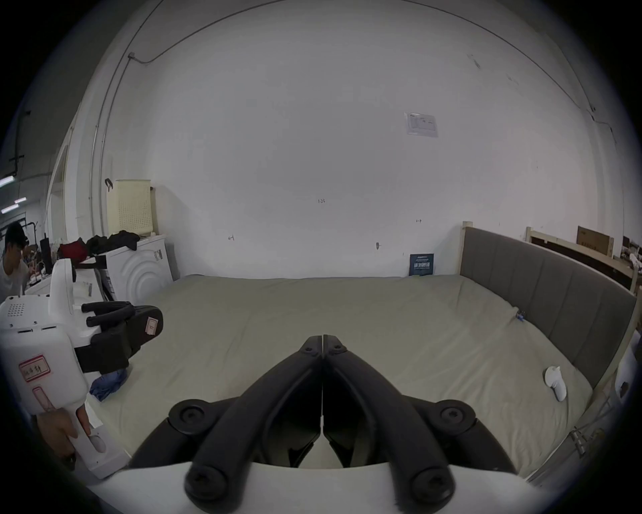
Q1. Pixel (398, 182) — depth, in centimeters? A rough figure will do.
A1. It's about 102 cm away.

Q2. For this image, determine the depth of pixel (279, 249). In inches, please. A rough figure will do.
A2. I'd say 47 in.

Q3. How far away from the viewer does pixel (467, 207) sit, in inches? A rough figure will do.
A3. Approximately 39 in.

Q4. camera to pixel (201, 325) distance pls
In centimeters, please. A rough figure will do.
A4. About 64 cm from the camera.

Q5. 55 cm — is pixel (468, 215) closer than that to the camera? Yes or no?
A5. no

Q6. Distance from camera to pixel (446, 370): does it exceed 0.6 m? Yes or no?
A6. no

